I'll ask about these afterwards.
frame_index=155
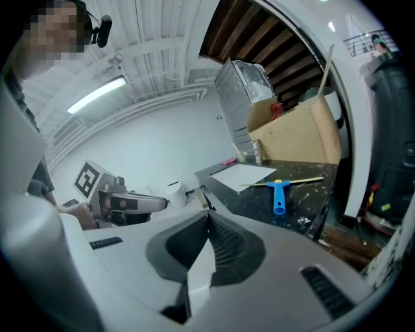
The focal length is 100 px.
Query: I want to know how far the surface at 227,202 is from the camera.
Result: 0.4 meters from the camera.
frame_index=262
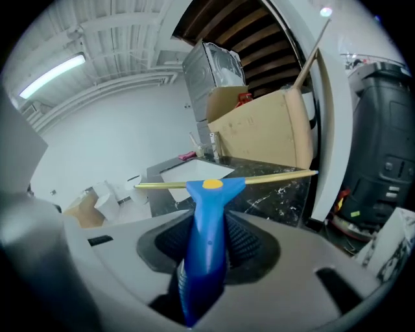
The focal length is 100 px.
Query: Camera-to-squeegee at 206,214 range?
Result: About 0.1 meters from the camera.
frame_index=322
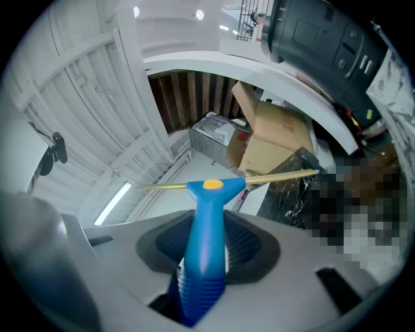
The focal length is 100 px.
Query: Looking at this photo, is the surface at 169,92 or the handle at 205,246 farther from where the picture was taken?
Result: That would be the surface at 169,92.
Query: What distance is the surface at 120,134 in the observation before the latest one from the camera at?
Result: Maybe 1.7 meters.
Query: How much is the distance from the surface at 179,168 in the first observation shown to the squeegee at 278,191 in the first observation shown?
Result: Best guess: 2.4 meters.
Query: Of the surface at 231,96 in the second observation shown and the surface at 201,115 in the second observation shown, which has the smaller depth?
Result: the surface at 231,96 in the second observation shown
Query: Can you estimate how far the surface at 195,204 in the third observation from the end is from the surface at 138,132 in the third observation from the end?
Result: Estimated: 2.3 meters.
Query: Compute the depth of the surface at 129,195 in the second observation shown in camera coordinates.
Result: Looks like 1.6 meters.
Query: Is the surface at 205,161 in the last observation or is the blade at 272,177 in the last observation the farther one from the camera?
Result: I'd go with the surface at 205,161 in the last observation.
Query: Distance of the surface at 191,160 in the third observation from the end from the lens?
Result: That's 2.6 meters.
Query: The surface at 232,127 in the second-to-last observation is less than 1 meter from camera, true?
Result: yes
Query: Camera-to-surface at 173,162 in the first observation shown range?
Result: Close to 2.5 meters.
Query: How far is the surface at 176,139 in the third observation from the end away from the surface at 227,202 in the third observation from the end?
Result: ~2.4 meters
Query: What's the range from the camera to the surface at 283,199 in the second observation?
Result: It's about 0.2 meters away.
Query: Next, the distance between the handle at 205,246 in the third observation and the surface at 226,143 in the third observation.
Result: About 1.2 meters.
